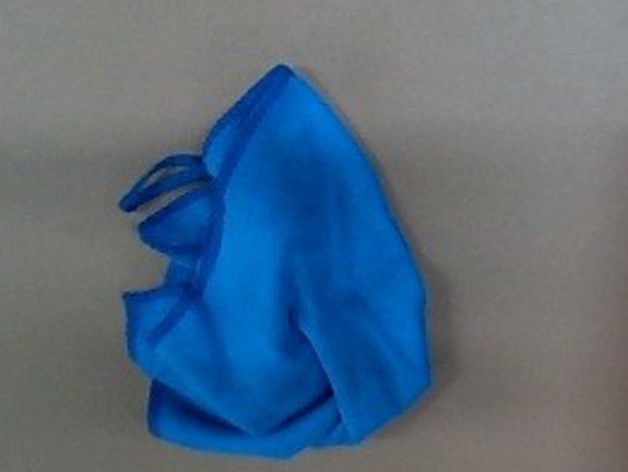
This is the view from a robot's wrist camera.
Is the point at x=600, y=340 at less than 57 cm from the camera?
yep
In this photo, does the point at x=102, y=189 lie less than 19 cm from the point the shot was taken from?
nope
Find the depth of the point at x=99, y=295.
44.7 cm
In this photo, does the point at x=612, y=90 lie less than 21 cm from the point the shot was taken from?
nope
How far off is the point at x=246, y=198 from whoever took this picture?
40.2 cm
